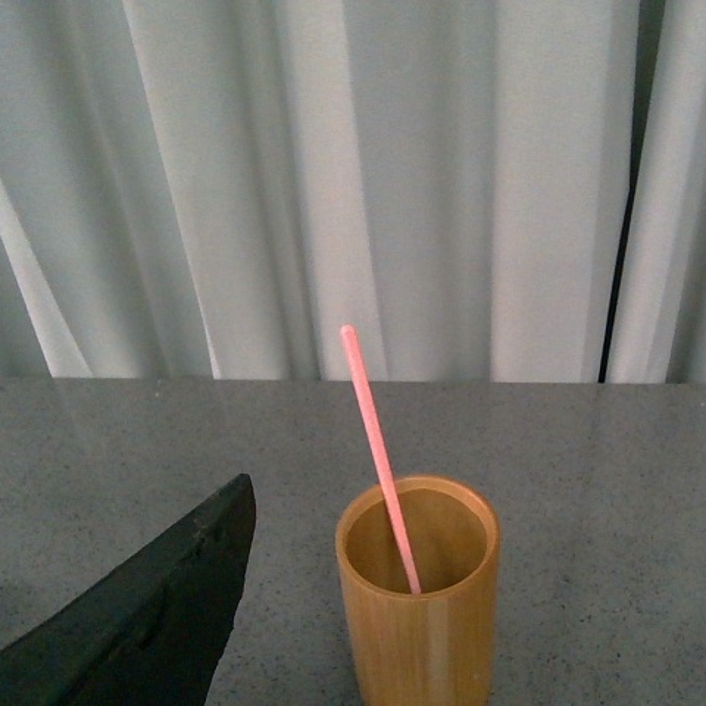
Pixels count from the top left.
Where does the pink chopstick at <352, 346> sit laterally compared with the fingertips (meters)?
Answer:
left 0.053 m
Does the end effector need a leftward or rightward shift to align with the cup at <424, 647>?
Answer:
left
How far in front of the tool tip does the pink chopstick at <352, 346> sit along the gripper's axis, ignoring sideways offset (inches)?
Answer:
approximately 7.6 in
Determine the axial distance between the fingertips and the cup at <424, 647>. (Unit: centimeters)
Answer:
approximately 9.3 cm
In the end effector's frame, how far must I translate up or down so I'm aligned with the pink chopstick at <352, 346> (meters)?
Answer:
down 0.077 m
